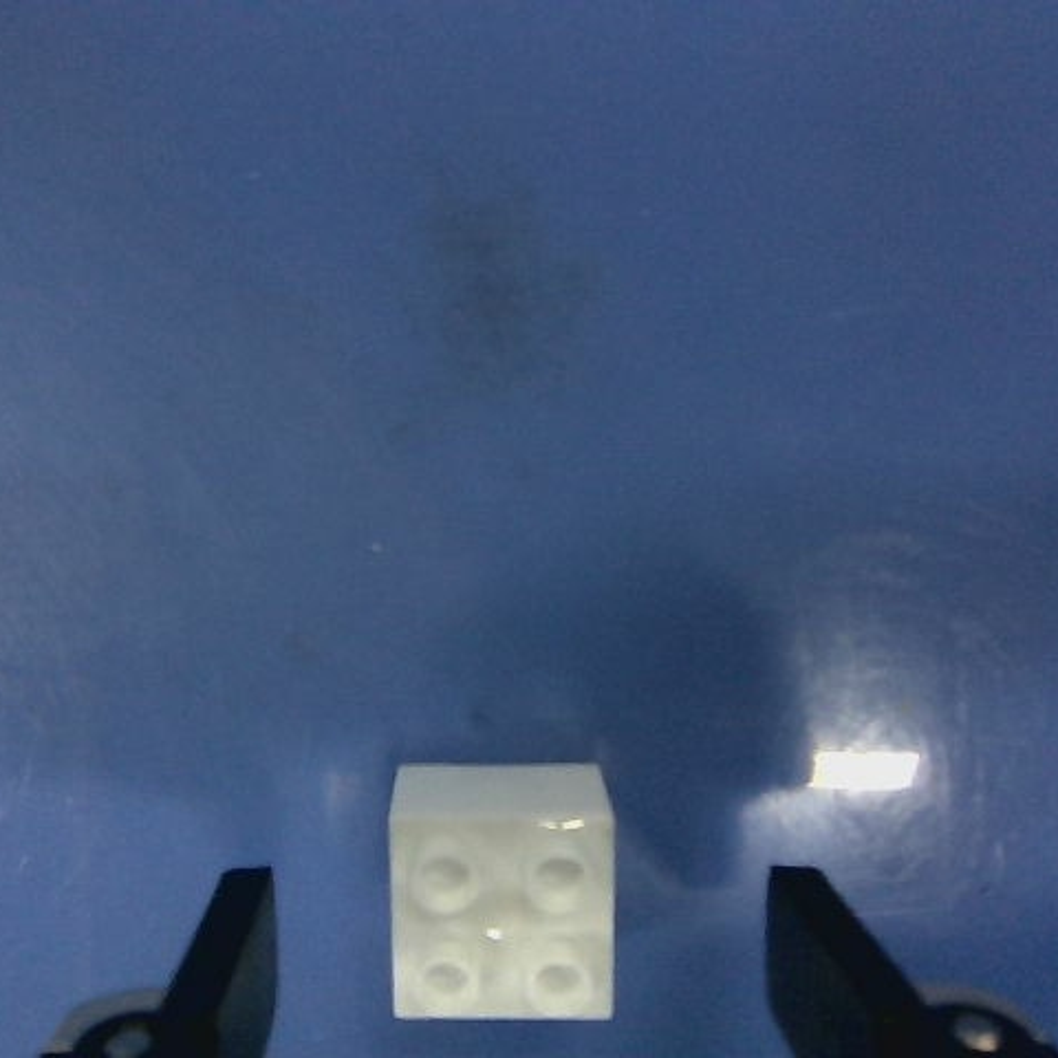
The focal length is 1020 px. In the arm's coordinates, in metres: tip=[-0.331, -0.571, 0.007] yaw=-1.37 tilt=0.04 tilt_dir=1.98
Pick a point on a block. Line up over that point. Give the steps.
Block: at (503, 893)
Spot straight below the gripper: (528, 899)
Offset right in the image: about -0.003 m
Offset up in the image: about 0.004 m
Image right, in the arm's axes = (cos(yaw), sin(yaw)) = (cos(-1.37), sin(-1.37)) = (0.199, -0.980)
Image up, in the arm's axes = (-sin(yaw), cos(yaw)) = (0.980, 0.199)
Move = offset right * image right + offset up * image up = -0.003 * (0.199, -0.980) + 0.004 * (0.980, 0.199) = (0.003, 0.004) m
Target = tip + move = (-0.331, -0.571) + (0.003, 0.004) = (-0.328, -0.567) m
Length of the move = sqrt(0.003^2 + 0.004^2) = 0.005 m
Already lined up (within 0.02 m)? 0.005 < 0.02, so yes
